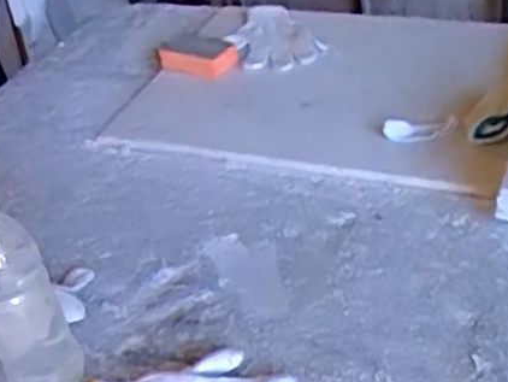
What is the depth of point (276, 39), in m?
1.117
